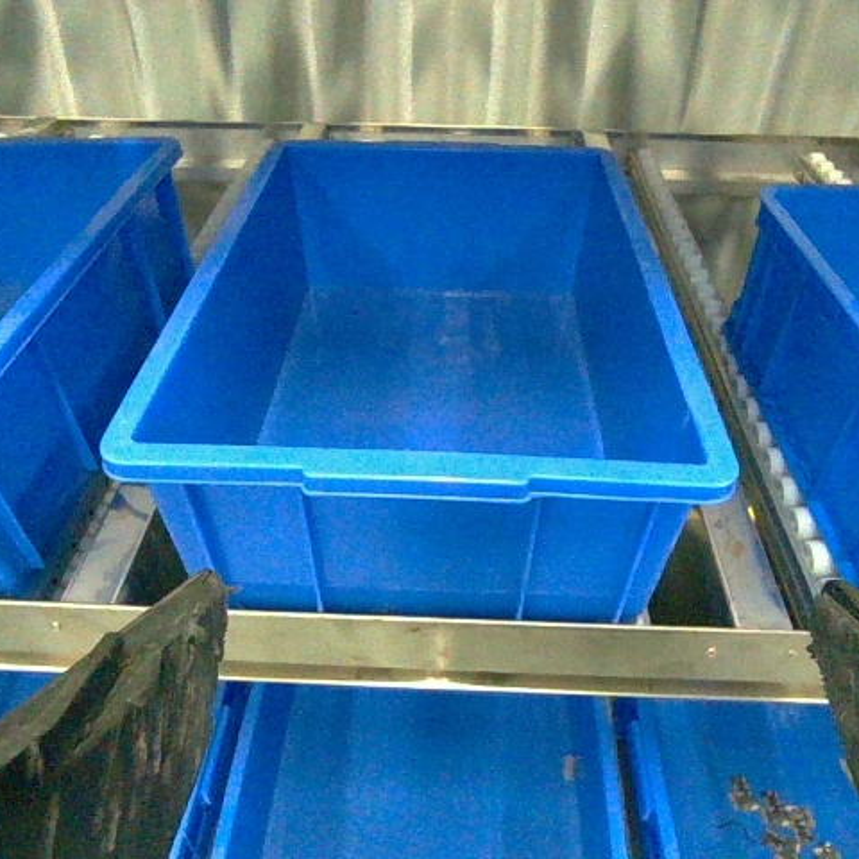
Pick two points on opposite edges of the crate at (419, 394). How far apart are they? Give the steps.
Actual span ≈ 35.1 cm
Edge pixels: (142, 370), (708, 388)
Span in pixels = sqrt((708 - 142)^2 + (388 - 370)^2) = 566 px
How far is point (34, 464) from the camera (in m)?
0.49
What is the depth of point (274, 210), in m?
0.70
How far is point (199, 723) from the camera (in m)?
0.09
